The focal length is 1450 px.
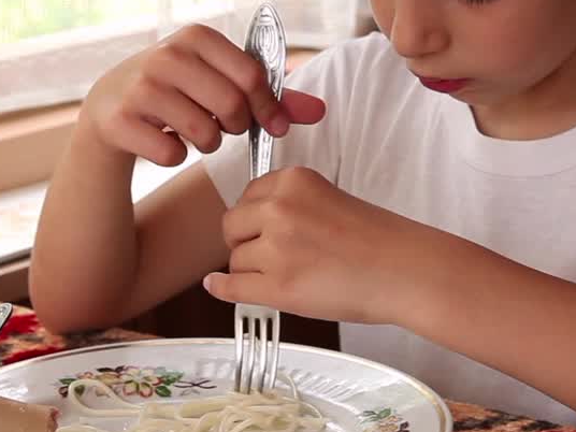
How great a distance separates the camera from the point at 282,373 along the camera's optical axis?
1.03 metres

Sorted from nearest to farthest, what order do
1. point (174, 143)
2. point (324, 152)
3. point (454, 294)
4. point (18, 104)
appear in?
point (454, 294), point (174, 143), point (324, 152), point (18, 104)

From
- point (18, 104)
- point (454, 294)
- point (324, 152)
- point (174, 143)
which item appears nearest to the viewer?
point (454, 294)

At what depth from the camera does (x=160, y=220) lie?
4.25ft

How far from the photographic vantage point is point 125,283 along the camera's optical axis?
1.23 m

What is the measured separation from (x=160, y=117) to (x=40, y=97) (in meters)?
0.74

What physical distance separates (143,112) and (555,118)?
1.20 feet

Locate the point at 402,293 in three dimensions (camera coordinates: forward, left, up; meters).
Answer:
(0.93, -0.07, -0.05)

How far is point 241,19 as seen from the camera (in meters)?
1.99

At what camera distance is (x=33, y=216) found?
170 cm

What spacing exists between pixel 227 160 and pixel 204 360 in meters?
0.28

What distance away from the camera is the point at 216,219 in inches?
51.5

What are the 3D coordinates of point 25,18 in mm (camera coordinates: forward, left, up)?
(1744, 319, 239)

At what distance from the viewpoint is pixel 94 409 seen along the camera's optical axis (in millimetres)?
987

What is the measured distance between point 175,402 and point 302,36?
4.18 ft

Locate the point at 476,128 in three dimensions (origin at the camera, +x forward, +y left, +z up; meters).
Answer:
(1.28, -0.17, 0.08)

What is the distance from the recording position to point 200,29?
106 centimetres

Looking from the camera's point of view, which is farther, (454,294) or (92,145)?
(92,145)

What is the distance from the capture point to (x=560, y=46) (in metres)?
1.09

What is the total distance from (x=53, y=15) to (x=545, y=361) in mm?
1037

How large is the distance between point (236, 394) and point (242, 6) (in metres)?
1.08

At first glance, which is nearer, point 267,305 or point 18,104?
point 267,305

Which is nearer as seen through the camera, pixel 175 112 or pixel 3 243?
pixel 175 112
